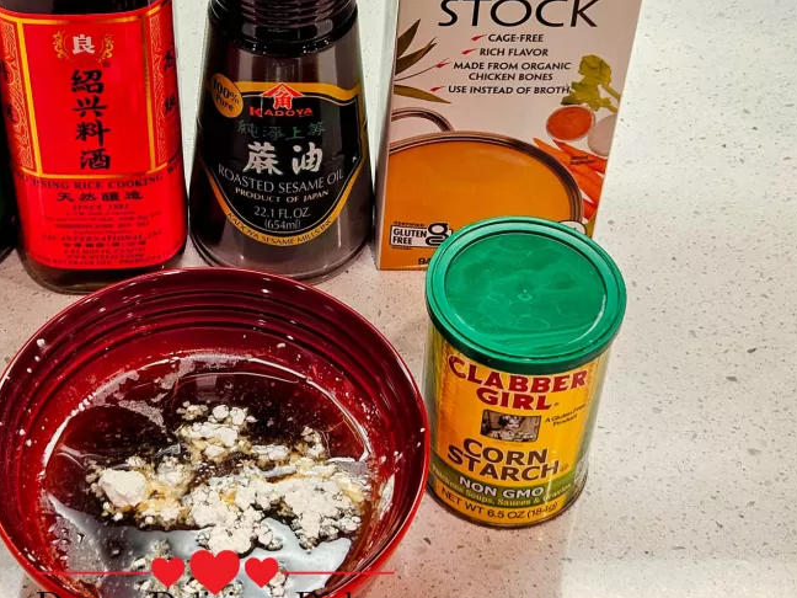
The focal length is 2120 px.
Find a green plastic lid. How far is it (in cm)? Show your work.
Location: (525, 294)
Edges: (429, 279), (624, 311)
Size in the image = sqrt((624 - 429)^2 + (311 - 279)^2) = 198 px
Actual size: about 7.1 cm
Distance = focal length * actual size / size in the image = 2120 * 7.1 / 198 = 76.0 cm
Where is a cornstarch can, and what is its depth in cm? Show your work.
Location: (518, 366)
Edges: (499, 524), (533, 219)
Size in the image = sqrt((533 - 499)^2 + (524 - 219)^2) = 307 px
Actual size: about 11.1 cm
Distance = focal length * actual size / size in the image = 2120 * 11.1 / 307 = 76.7 cm
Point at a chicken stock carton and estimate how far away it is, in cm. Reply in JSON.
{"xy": [509, 12], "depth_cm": 81.4}
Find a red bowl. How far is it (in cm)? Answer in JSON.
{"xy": [199, 366], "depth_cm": 84.9}
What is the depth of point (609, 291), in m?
0.757
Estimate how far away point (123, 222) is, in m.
0.872
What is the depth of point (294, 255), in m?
0.890
